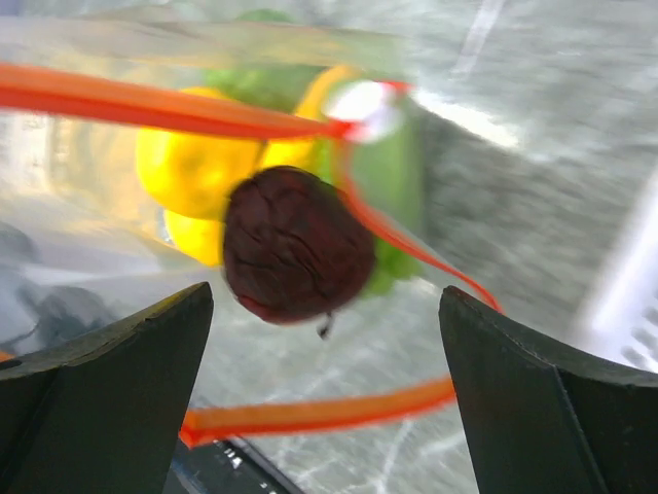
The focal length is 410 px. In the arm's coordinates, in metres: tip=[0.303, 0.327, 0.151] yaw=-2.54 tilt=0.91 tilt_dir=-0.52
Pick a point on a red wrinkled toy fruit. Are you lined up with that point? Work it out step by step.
Red wrinkled toy fruit: pixel (298, 254)
Going straight down, the gripper lands at: (354, 283)
Gap right in the picture ~ -0.018 m
Gap up in the picture ~ 0.013 m
Picture right, in the arm's axes = (cos(yaw), sin(yaw)) = (cos(-2.54), sin(-2.54)) = (-0.824, -0.566)
Picture up, in the arm's axes = (-sin(yaw), cos(yaw)) = (0.566, -0.824)
Move = gap right * picture right + gap up * picture up = -0.018 * (-0.824, -0.566) + 0.013 * (0.566, -0.824) = (0.022, -0.001) m
Goal = tip + move = (0.303, 0.327) + (0.022, -0.001) = (0.325, 0.326) m
Distance to move = sqrt(0.022**2 + (-0.001)**2) = 0.022 m
Lined up (within 0.02 m)? 0.022 >= 0.02, so no
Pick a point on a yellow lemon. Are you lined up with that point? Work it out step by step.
Yellow lemon: pixel (190, 172)
Going straight down, the gripper lands at: (354, 283)
Gap right in the picture ~ -0.107 m
Gap up in the picture ~ 0.053 m
Picture right, in the arm's axes = (cos(yaw), sin(yaw)) = (cos(-2.54), sin(-2.54)) = (-0.824, -0.566)
Picture up, in the arm's axes = (-sin(yaw), cos(yaw)) = (0.566, -0.824)
Move = gap right * picture right + gap up * picture up = -0.107 * (-0.824, -0.566) + 0.053 * (0.566, -0.824) = (0.118, 0.017) m
Goal = tip + move = (0.303, 0.327) + (0.118, 0.017) = (0.421, 0.344) m
Distance to move = sqrt(0.118**2 + 0.017**2) = 0.119 m
Lined up (within 0.02 m)? 0.119 >= 0.02, so no
